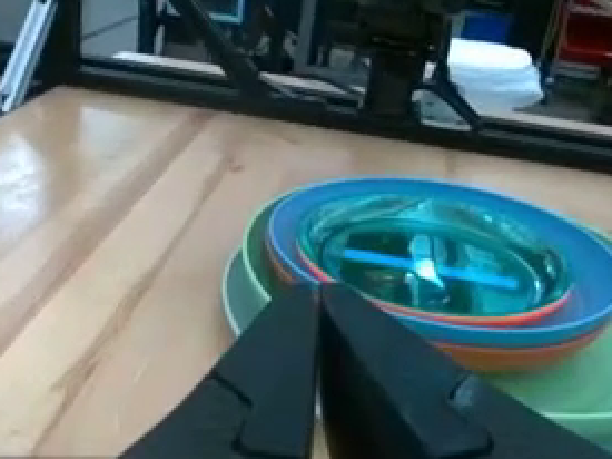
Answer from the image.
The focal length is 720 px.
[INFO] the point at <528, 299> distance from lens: 15.3 in.
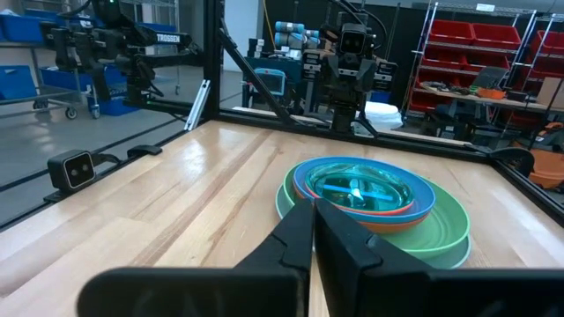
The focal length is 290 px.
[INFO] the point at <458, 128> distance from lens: 92.8 in.
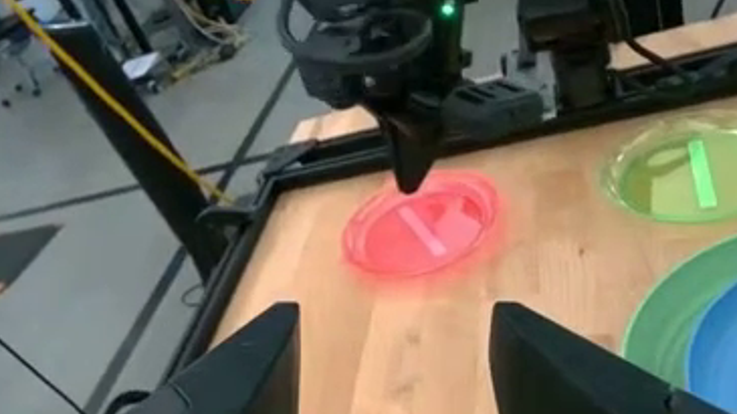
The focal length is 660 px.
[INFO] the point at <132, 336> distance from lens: 91.2 in.
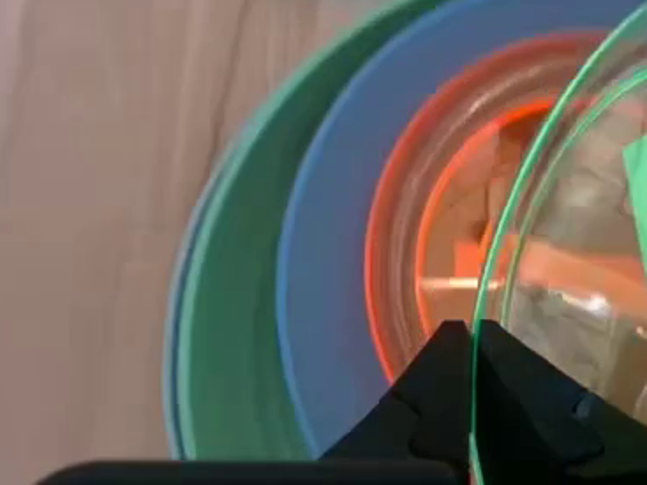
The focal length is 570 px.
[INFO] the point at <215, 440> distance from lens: 6.4 in.
